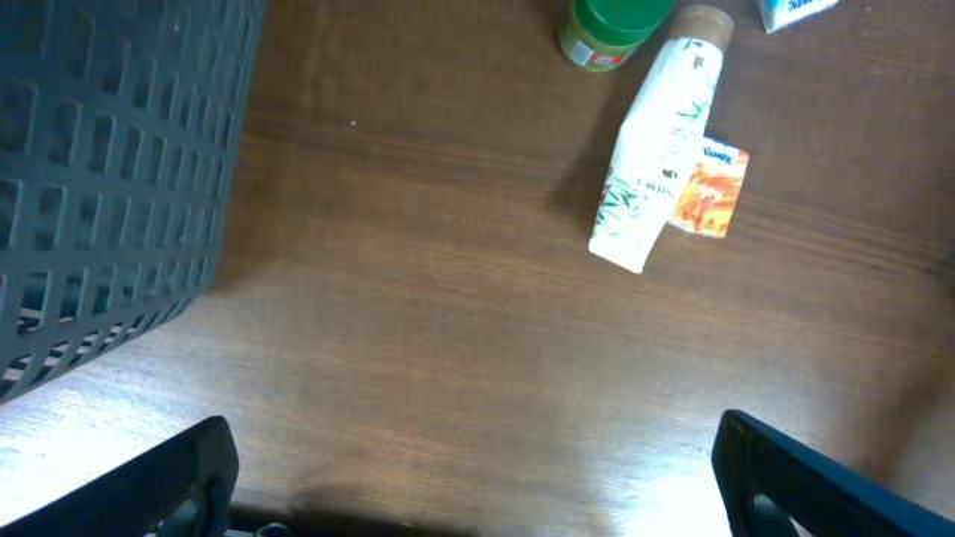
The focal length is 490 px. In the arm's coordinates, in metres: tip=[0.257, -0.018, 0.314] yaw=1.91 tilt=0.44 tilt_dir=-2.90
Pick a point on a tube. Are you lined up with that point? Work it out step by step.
Tube: pixel (658, 148)
Going straight down, the gripper lands at: (461, 301)
Gap right in the image ~ 0.158 m
Gap up in the image ~ 0.128 m
Image right, in the arm's axes = (cos(yaw), sin(yaw)) = (cos(1.91), sin(1.91)) = (-0.333, 0.943)
Image up, in the arm's axes = (-sin(yaw), cos(yaw)) = (-0.943, -0.333)
Move = gap right * image right + gap up * image up = 0.158 * (-0.333, 0.943) + 0.128 * (-0.943, -0.333) = (-0.173, 0.106) m
Target = tip + move = (0.257, -0.018) + (-0.173, 0.106) = (0.084, 0.088) m
Distance to move = sqrt((-0.173)**2 + 0.106**2) = 0.203 m
Lined up (within 0.02 m)? 0.203 >= 0.02, so no
